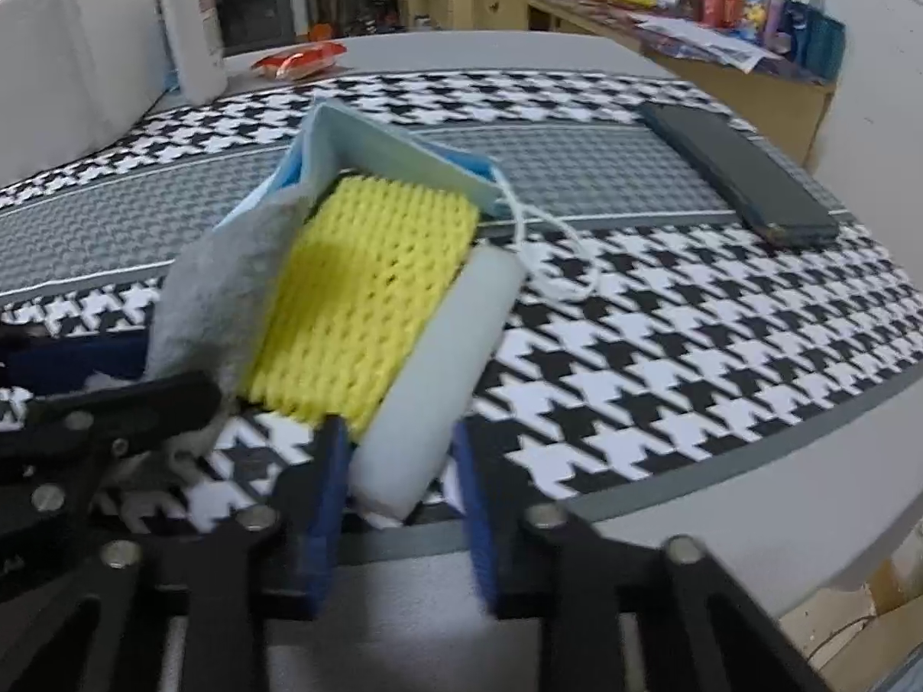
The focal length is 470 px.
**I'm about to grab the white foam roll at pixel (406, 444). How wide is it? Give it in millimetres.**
about 22mm

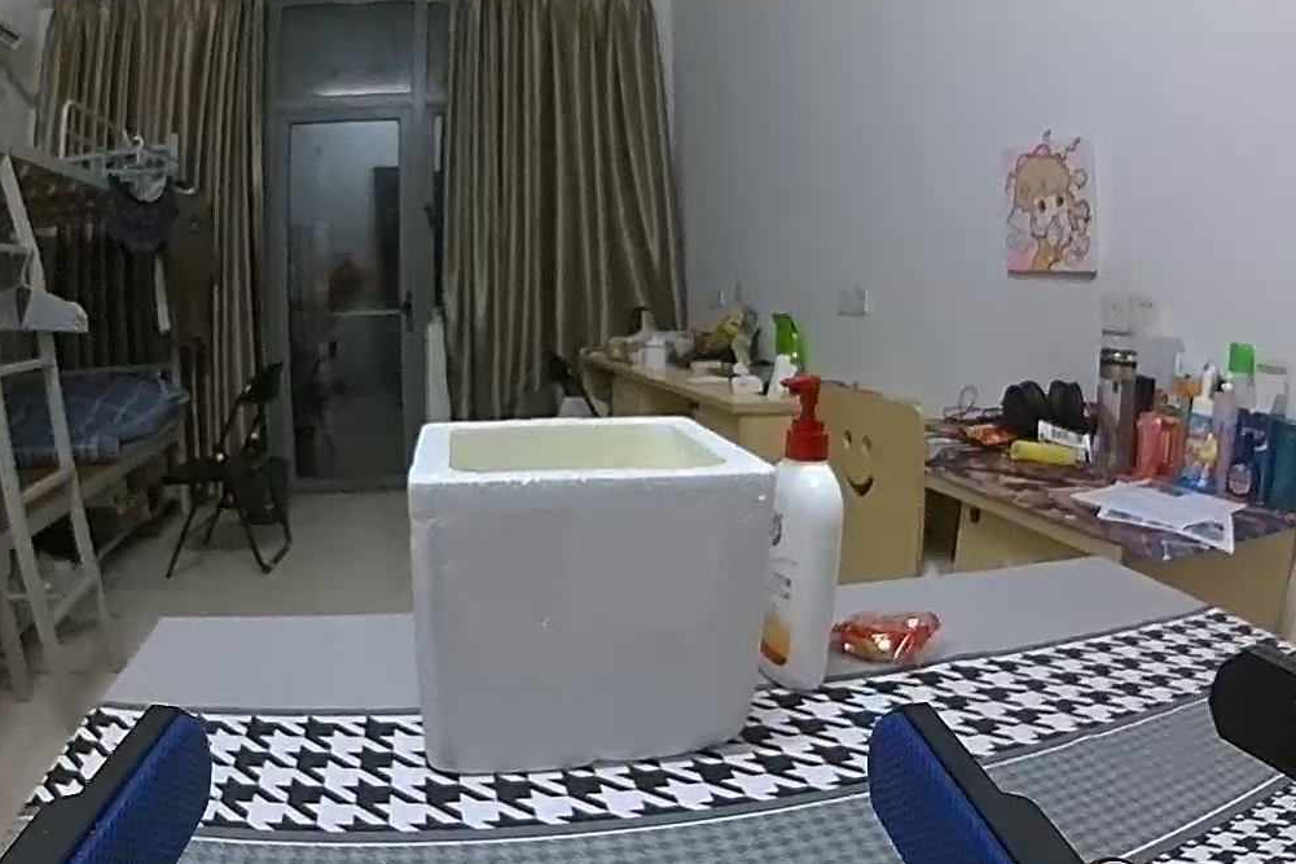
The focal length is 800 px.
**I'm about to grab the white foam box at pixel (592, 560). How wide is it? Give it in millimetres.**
about 173mm

